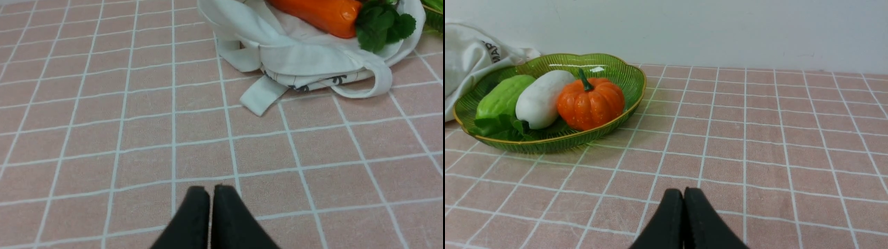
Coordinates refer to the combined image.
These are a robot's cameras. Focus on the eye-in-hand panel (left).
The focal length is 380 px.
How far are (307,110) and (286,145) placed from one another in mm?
46

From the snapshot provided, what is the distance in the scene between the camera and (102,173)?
0.300m

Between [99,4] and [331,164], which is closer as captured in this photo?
[331,164]

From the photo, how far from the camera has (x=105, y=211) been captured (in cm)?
27.4

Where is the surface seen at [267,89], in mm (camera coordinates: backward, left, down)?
(-343, -41, -31)

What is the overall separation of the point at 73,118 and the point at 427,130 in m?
0.299

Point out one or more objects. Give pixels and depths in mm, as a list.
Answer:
- bag [295, 53]: 306 mm

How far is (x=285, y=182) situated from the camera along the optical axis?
28.3 centimetres

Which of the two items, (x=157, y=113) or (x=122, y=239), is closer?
(x=122, y=239)

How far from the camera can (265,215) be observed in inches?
10.41

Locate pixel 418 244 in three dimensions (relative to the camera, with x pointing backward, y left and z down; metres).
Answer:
(-0.244, -0.120, 0.073)

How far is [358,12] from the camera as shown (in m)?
0.374

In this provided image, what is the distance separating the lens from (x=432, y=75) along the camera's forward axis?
1.175 feet

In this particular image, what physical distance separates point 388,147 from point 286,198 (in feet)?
0.304

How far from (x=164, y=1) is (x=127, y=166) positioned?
28.4cm

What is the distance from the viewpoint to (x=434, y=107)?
329 mm

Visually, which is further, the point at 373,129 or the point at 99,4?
the point at 99,4

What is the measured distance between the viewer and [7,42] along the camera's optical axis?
45.9 centimetres
